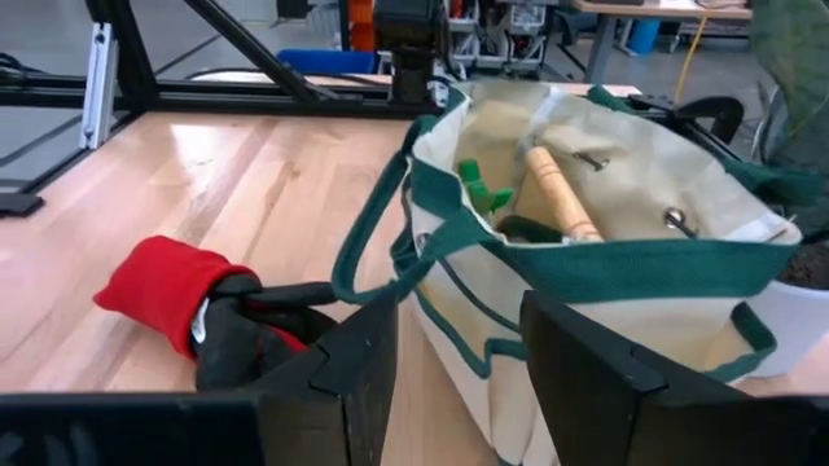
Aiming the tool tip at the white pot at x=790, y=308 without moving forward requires 0.201m to the right and 0.065m down.
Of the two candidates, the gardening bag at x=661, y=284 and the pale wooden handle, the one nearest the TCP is the gardening bag.
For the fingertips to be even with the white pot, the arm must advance 0.110m.
